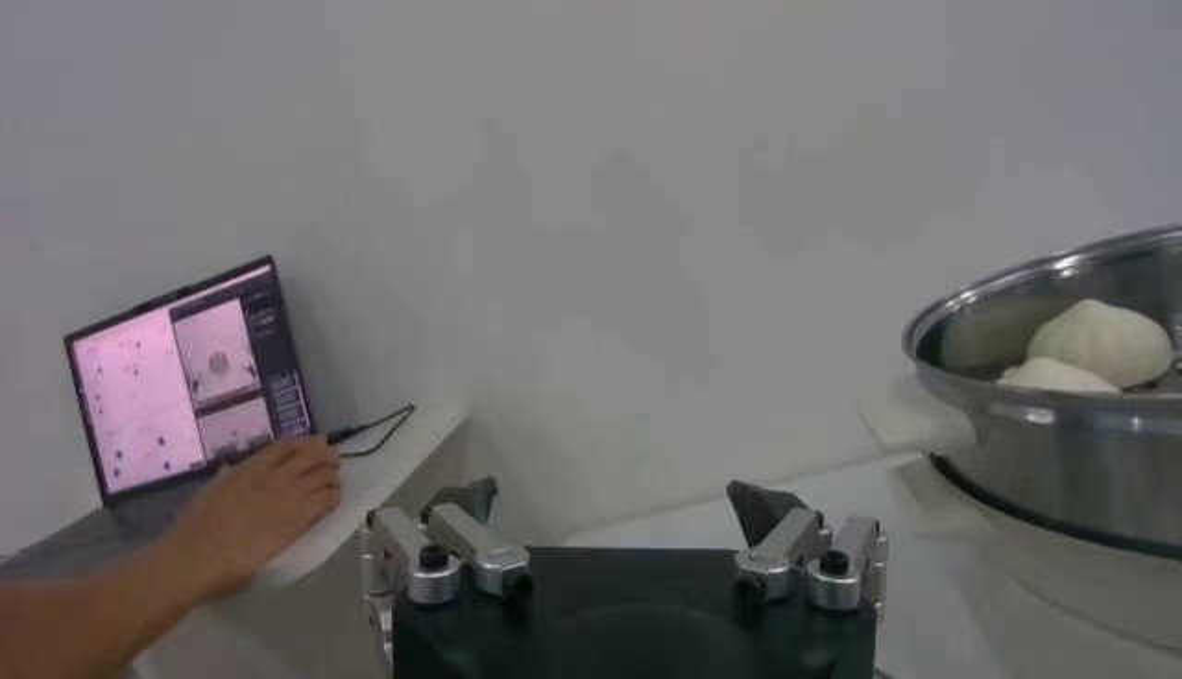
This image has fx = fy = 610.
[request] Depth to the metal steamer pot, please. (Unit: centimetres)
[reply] 26.0 centimeters
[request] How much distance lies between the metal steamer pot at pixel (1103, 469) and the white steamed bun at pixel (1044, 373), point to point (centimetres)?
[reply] 9.2 centimeters
